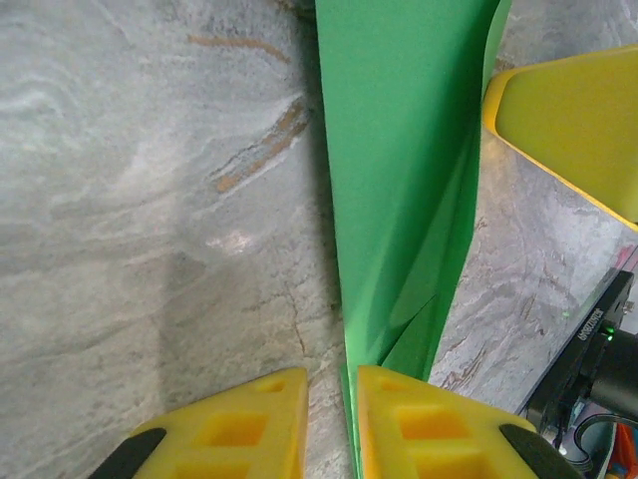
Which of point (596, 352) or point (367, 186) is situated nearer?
point (367, 186)

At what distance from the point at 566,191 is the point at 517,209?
0.056 m

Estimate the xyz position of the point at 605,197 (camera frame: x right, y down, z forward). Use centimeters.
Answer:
(5.9, -0.9, 8.0)

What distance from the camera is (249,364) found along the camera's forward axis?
8.1cm

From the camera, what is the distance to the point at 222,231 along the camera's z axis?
6.9cm

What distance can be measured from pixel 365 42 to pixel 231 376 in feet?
0.235

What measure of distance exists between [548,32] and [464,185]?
68 millimetres

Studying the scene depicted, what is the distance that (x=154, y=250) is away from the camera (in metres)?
0.061

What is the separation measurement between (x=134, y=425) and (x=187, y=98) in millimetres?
55

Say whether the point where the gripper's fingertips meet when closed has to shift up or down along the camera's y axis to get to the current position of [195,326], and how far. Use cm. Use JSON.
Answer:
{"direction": "up", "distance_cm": 1.9}

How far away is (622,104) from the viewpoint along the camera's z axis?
7.7 cm

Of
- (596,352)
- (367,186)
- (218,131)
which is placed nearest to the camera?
(218,131)

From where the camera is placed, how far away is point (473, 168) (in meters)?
0.116

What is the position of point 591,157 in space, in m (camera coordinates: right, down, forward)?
(0.057, -0.018, 0.082)

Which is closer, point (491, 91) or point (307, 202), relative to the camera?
point (307, 202)

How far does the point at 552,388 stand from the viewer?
0.848 feet

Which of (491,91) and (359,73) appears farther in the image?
(491,91)

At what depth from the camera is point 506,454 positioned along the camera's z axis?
0.055 m

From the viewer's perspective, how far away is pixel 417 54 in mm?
87

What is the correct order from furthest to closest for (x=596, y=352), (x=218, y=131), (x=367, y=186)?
(x=596, y=352), (x=367, y=186), (x=218, y=131)

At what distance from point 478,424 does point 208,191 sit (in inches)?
2.29

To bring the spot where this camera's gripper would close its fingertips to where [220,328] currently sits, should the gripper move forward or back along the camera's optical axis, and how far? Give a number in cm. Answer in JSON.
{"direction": "back", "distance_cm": 1.9}

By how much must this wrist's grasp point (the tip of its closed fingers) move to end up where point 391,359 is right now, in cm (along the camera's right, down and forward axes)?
(1.8, 0.0, 2.0)

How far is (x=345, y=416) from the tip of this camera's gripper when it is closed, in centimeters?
2.4

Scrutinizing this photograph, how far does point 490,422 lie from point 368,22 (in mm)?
76

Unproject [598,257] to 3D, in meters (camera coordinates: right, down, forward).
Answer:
(0.198, 0.013, 0.279)

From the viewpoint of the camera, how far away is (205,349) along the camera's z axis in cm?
7.3
